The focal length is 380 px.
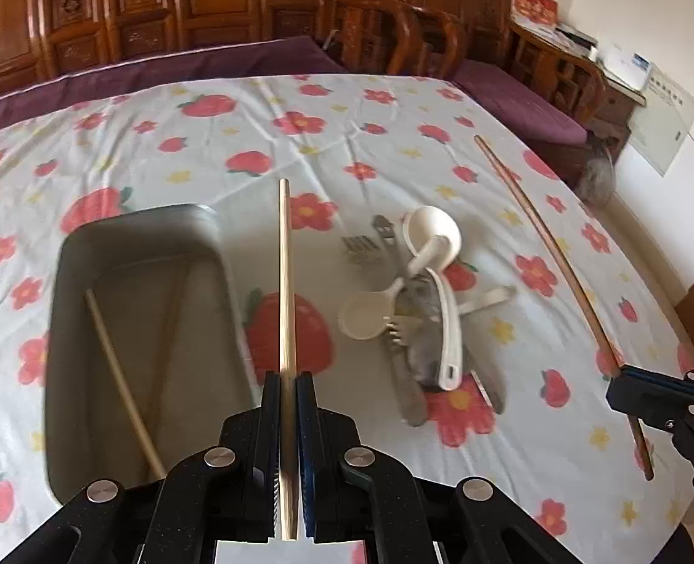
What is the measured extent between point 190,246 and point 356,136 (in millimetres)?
278

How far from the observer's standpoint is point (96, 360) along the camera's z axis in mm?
221

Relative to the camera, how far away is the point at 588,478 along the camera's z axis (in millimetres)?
232

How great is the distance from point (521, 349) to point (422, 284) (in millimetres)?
105

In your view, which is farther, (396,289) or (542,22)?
(542,22)

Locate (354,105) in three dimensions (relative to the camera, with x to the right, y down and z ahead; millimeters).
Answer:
(19, -264, 529)

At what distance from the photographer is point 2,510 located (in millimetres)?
134

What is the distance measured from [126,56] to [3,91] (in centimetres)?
44.8

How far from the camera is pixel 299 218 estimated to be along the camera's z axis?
348mm

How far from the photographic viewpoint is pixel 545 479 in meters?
0.23

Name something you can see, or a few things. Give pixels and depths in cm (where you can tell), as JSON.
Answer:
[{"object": "light wooden chopstick", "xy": [285, 264]}, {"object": "metal tray", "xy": [68, 314], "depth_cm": 20.6}]

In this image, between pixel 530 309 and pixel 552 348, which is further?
pixel 530 309

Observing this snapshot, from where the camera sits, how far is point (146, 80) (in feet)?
2.48

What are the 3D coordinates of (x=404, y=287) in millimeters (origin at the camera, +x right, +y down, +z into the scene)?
(47, 4, 306)

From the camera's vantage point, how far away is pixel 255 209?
0.34 meters

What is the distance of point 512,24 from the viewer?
1.20 m

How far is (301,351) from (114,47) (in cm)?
116.2

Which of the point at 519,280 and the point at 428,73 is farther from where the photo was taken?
the point at 428,73
